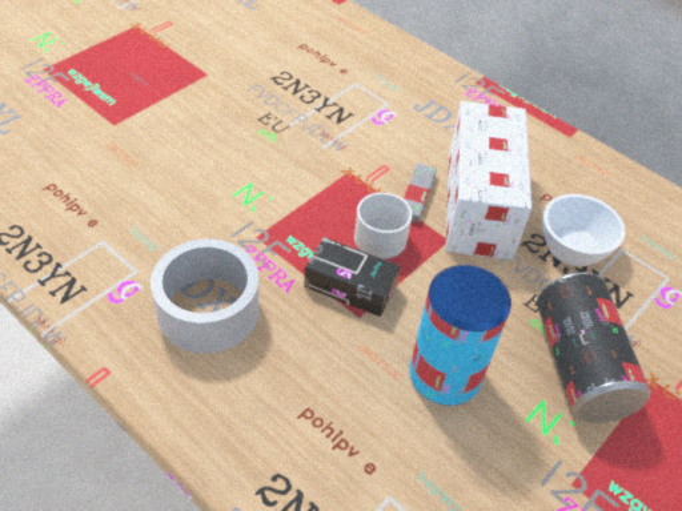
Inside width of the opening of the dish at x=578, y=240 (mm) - 75 mm
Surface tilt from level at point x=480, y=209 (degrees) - 89°
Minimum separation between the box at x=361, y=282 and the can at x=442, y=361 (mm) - 51 mm
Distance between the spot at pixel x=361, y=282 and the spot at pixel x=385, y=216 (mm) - 116 mm
